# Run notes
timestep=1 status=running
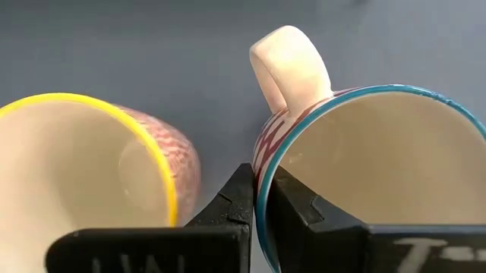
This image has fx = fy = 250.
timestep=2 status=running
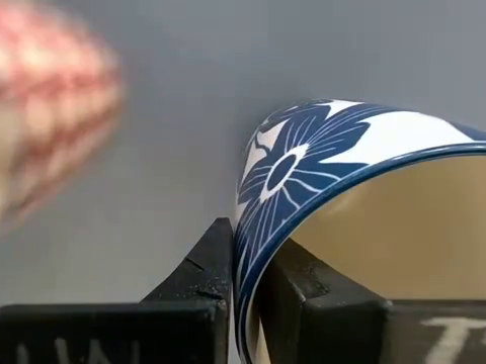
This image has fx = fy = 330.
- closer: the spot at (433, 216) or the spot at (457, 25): The spot at (433, 216).
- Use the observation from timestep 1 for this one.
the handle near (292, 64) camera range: 8.9 cm.
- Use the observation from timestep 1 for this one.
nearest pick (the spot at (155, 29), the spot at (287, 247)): The spot at (287, 247).
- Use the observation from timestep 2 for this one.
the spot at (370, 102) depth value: 16.3 cm.
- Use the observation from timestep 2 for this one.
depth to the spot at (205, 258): 7.5 cm.
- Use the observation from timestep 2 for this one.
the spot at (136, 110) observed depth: 16.1 cm.
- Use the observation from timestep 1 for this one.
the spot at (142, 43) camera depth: 17.0 cm.
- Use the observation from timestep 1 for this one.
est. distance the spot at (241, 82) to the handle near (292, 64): 8.7 cm.
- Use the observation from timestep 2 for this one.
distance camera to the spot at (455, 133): 7.9 cm.
